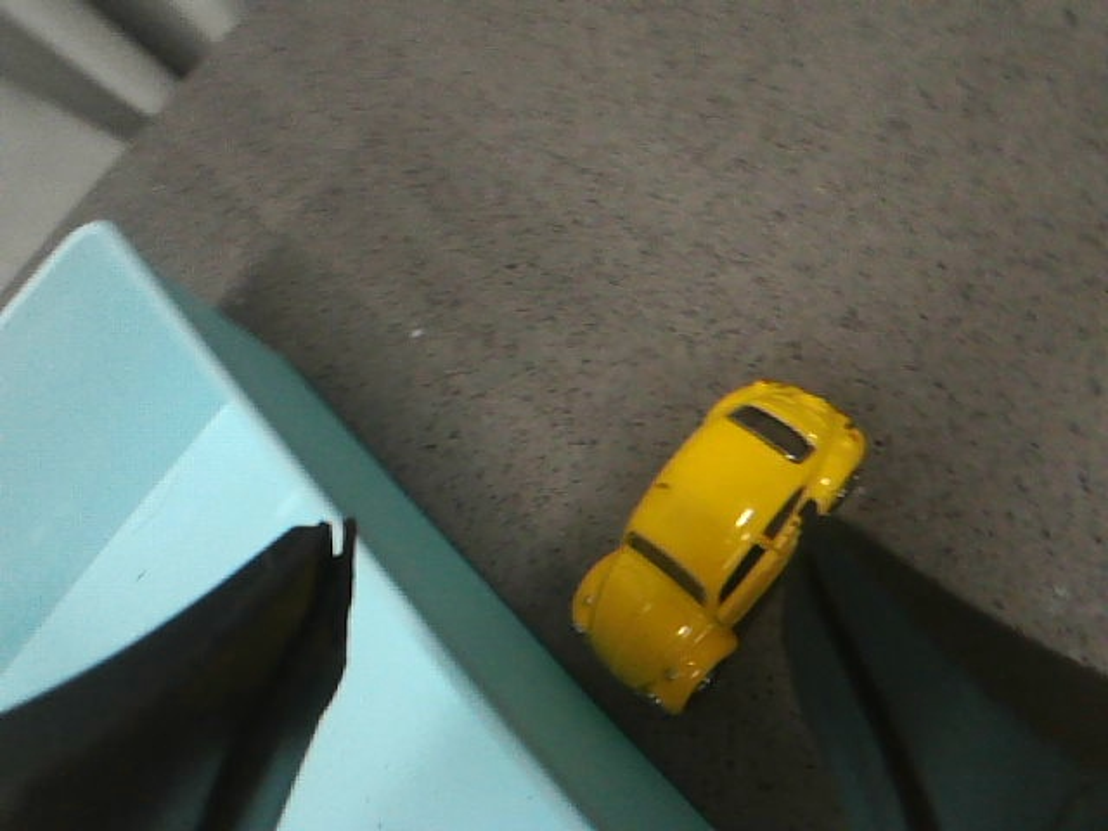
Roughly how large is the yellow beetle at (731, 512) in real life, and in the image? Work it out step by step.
Physical span: about 10.1 cm
Edge pixels: (615, 674), (815, 397)
Span in pixels = sqrt((815 - 615)^2 + (674 - 397)^2) = 342 px
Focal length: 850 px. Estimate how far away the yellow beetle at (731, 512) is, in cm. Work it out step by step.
Distance from the camera = focal length * physical span / span in pixels = 850 * 10.1 / 342 = 25.1 cm
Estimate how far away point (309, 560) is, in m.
0.099
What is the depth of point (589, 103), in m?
0.372
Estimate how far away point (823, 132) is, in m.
0.320
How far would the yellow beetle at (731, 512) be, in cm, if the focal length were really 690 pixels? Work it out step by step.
Distance from the camera = focal length * physical span / span in pixels = 690 * 10.1 / 342 = 20.4 cm
